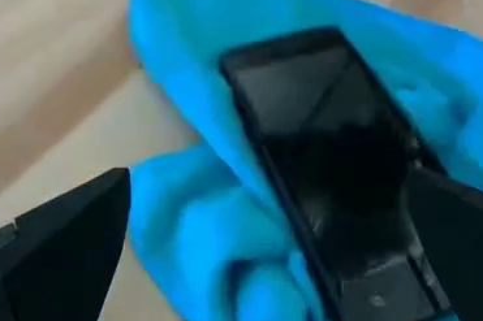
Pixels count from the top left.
Prompt: You're looking through the wrist camera. How would you move to aim straight at the cloth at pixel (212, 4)? Answer in centimetres. Return JSON. Count right and down as positive.
Response: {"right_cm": -2.3, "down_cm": -3.1}

Prompt: am I lined up on the black phone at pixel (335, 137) to within 2 centimeters
Return JSON.
Response: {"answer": false}

Prompt: What's the approach-axis offset to the black phone from the fingertips? Answer in centimetres. Return JSON.
Response: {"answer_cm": 8.4}

Prompt: Robot self-check: advance 8 centimeters in gripper direction; still short of the cloth? Return JSON.
Response: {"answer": true}

